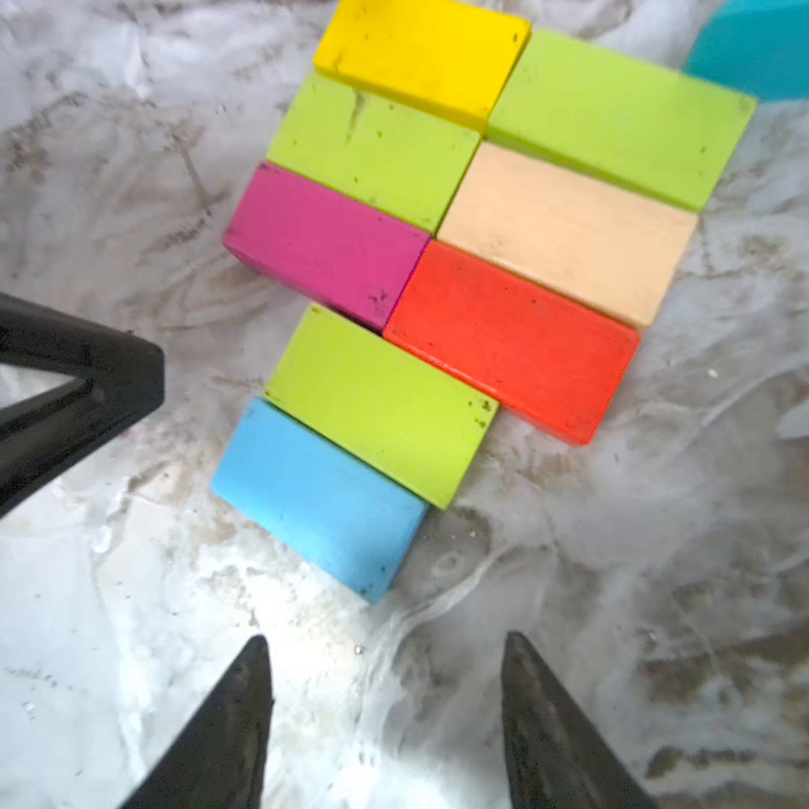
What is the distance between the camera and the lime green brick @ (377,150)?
approximately 13.2 centimeters
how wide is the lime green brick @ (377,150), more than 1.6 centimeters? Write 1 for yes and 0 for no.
1
